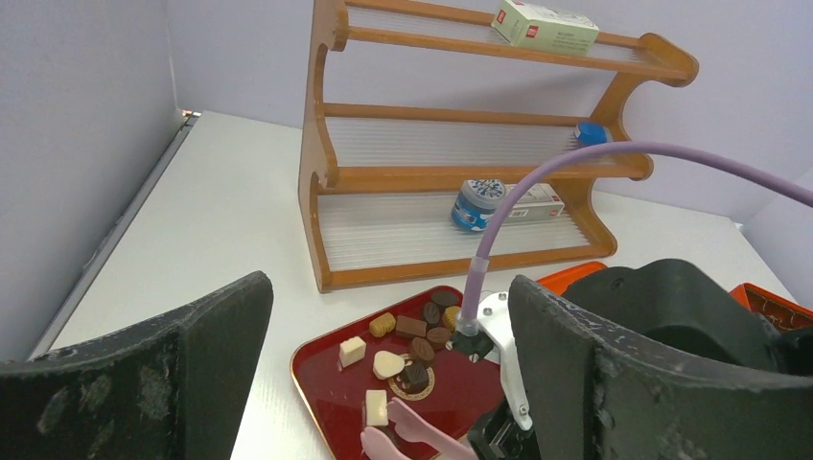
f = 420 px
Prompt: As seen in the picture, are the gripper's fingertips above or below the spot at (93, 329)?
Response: Above

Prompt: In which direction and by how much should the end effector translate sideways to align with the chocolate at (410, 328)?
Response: 1.1 cm right

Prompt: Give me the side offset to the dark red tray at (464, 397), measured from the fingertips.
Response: 7.3 cm right

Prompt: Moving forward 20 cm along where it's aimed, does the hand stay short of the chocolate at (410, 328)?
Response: No

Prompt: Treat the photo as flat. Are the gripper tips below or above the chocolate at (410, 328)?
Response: Above

